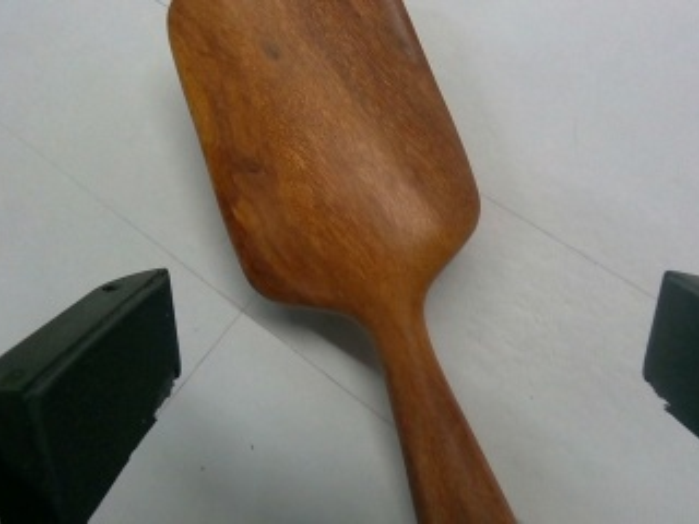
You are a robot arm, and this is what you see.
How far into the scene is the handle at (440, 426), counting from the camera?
13.9 centimeters
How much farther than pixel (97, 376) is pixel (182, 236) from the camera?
12.8 centimeters
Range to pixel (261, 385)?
17.6 centimeters
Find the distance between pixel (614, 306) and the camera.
17.2 centimeters
